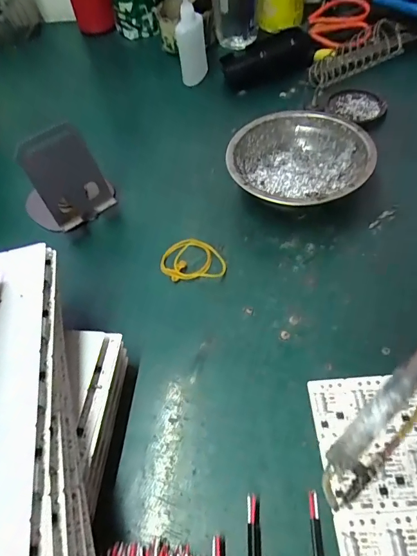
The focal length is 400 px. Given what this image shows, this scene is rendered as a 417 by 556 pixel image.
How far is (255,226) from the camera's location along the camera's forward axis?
360 mm

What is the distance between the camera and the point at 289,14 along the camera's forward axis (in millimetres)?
520

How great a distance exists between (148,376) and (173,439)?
5.1 cm

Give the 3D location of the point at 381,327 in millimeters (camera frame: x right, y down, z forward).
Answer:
(128, 37, 292)

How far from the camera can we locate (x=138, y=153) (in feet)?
1.94

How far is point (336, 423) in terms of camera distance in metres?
0.25

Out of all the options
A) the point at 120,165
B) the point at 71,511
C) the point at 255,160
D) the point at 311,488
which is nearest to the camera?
the point at 71,511

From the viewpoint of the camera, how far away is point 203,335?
0.995 feet

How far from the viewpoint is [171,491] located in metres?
0.24

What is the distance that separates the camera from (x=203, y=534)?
227mm

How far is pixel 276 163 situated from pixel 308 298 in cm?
14.9

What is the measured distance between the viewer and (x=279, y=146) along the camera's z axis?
39.6 centimetres

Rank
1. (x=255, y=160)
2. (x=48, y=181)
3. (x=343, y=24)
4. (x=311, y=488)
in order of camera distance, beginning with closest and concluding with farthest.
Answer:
(x=311, y=488) < (x=48, y=181) < (x=255, y=160) < (x=343, y=24)

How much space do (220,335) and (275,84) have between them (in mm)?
329

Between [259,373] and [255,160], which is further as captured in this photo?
[255,160]

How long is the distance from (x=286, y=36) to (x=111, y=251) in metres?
0.32

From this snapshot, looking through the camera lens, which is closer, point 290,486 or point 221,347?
point 290,486

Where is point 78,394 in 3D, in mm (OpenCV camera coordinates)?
(-80, 71, 243)

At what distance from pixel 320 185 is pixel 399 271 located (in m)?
0.11

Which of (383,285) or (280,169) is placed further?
(280,169)

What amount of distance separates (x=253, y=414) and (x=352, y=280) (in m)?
0.14

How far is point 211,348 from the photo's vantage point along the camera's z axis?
0.29 metres

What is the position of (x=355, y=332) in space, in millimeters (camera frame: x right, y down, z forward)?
(109, 40, 293)
